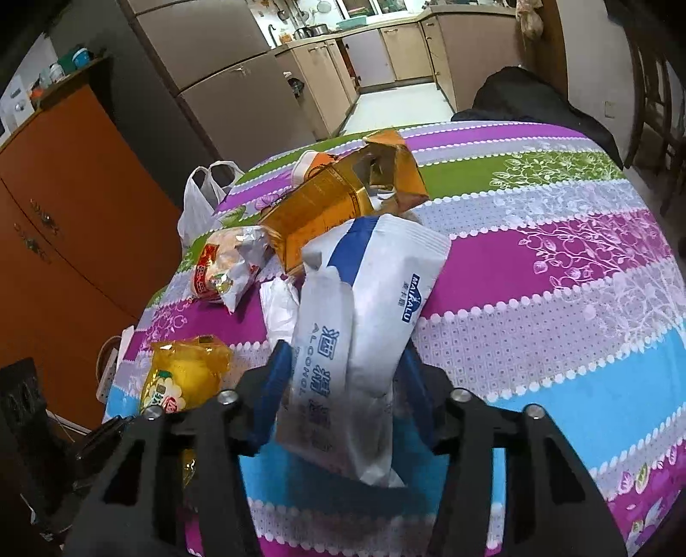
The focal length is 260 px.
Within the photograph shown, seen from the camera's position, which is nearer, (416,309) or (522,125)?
(416,309)

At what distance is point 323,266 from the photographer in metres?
0.110

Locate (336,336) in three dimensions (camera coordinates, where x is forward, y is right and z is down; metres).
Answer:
(0.097, -0.003, 0.020)

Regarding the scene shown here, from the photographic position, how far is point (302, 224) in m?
0.161

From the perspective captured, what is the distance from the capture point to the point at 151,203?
669 millimetres

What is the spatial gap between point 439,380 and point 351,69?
9.990ft

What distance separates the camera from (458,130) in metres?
0.285

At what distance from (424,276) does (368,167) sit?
2.51 inches

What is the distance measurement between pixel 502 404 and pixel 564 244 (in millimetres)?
131

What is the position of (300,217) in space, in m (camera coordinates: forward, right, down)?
(0.159, -0.028, -0.041)

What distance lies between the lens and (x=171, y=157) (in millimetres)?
657

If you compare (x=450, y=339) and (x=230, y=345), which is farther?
(x=230, y=345)

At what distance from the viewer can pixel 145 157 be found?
651 mm

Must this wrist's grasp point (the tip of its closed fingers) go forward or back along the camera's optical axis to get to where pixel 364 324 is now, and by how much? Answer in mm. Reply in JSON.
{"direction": "back", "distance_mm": 30}

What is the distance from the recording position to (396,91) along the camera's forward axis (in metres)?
2.103

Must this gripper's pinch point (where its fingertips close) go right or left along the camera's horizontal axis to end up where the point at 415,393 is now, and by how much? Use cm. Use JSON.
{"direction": "right", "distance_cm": 2.4}

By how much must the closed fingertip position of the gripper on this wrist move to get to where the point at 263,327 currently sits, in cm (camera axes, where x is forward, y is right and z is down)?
(7.0, -6.5, -0.2)

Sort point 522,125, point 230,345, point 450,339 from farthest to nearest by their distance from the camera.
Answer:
point 522,125 → point 230,345 → point 450,339

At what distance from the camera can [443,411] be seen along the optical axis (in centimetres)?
7.0

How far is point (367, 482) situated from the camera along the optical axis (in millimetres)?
90

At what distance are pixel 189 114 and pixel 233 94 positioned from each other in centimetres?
18.9

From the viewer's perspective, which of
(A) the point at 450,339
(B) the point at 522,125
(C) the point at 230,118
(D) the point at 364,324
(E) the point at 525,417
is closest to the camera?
(E) the point at 525,417

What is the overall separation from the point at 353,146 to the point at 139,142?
32.56 inches

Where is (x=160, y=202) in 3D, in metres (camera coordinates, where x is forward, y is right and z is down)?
(0.702, -0.627, -0.277)

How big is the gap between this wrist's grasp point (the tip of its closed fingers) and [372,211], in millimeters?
76

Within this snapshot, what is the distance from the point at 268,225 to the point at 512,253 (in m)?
0.173
